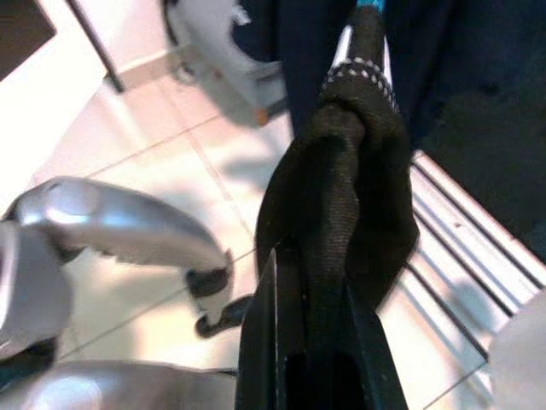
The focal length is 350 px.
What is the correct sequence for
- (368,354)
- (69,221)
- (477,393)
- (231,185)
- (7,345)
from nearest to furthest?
(368,354), (7,345), (69,221), (477,393), (231,185)

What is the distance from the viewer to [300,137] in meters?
0.109

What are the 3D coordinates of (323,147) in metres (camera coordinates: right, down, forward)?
(0.014, -0.014, 0.093)

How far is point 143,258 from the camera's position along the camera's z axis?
18.06 inches

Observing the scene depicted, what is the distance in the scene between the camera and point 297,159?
0.101 meters

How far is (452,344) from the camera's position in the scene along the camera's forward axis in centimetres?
78.4

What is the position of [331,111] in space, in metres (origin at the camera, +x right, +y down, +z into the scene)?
(0.018, -0.028, 0.107)

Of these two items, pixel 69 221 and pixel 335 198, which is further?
pixel 69 221

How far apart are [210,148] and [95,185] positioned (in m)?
0.731

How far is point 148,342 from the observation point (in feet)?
2.677

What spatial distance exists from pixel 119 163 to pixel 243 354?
117.8 centimetres

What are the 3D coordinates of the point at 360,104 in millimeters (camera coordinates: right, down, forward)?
(27, -30, 106)

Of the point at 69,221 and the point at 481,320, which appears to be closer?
the point at 69,221

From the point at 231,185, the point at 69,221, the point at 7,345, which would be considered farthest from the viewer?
the point at 231,185

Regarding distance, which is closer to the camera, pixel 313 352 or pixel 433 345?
pixel 313 352

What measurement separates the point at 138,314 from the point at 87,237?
1.759 ft

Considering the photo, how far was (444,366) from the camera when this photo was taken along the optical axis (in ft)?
2.512

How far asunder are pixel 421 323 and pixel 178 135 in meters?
0.926

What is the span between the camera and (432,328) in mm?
806

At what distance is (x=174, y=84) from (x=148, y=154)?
1.119ft

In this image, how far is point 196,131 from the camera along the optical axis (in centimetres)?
116.8

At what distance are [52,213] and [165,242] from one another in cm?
13.7

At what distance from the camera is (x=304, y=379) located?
0.066 m
